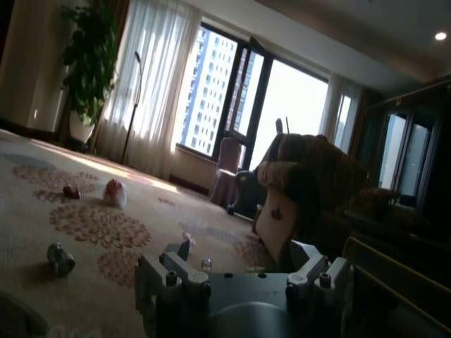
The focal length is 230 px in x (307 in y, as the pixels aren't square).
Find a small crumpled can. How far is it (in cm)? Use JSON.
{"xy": [60, 258], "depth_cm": 87.5}
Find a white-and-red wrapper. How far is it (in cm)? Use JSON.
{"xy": [113, 191], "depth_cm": 176.6}
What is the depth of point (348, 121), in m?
4.345
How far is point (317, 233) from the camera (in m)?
1.651
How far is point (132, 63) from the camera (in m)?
3.943
